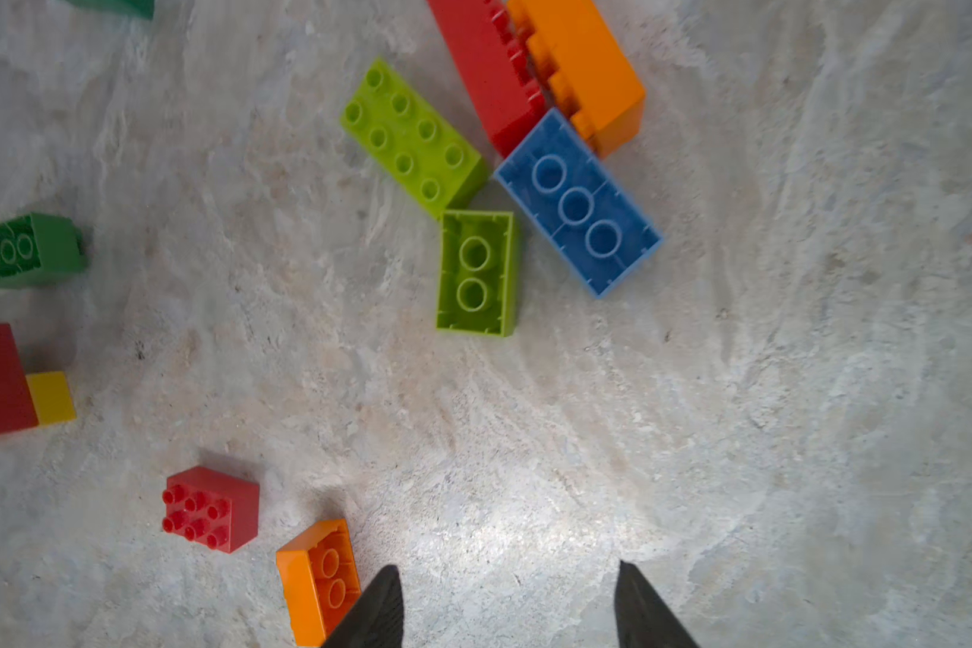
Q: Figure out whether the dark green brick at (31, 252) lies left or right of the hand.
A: left
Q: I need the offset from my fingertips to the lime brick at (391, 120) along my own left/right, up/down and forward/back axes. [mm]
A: 51 left / 95 up / 136 forward
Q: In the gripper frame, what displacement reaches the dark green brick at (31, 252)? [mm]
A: 289 left / 32 up / 178 forward
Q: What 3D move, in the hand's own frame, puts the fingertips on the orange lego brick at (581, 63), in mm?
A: 26 right / 110 up / 107 forward
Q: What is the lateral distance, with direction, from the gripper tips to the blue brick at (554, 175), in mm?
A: 19 right
